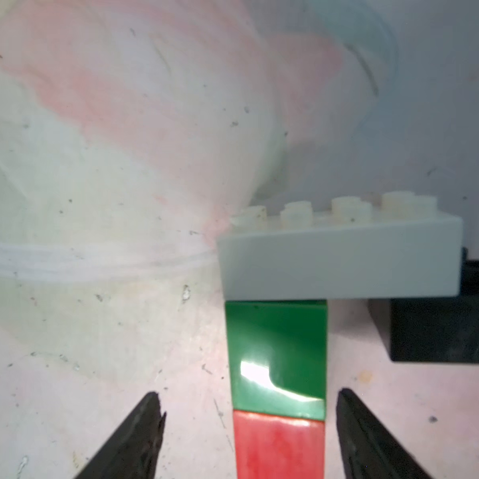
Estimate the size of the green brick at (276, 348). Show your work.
Real size ~ 3.7 cm
Edges: (276, 301), (276, 414)
Apparent size = 414 - 301 = 113 px
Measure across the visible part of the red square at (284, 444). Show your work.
Real size ~ 3.0 cm
Edges: (235, 444), (324, 444)
Apparent size = 324 - 235 = 89 px
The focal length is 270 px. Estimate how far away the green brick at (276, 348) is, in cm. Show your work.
Distance = focal length * real size / apparent size = 270 * 3.7 / 113 = 8.8 cm
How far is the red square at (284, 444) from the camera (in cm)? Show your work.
Distance = focal length * real size / apparent size = 270 * 3.0 / 89 = 9.1 cm
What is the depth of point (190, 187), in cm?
11.2
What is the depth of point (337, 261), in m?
0.075
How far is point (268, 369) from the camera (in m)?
0.085
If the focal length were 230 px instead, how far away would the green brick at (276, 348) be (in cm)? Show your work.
Distance = focal length * real size / apparent size = 230 * 3.7 / 113 = 7.5 cm
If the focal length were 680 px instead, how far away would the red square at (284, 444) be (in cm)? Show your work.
Distance = focal length * real size / apparent size = 680 * 3.0 / 89 = 22.9 cm
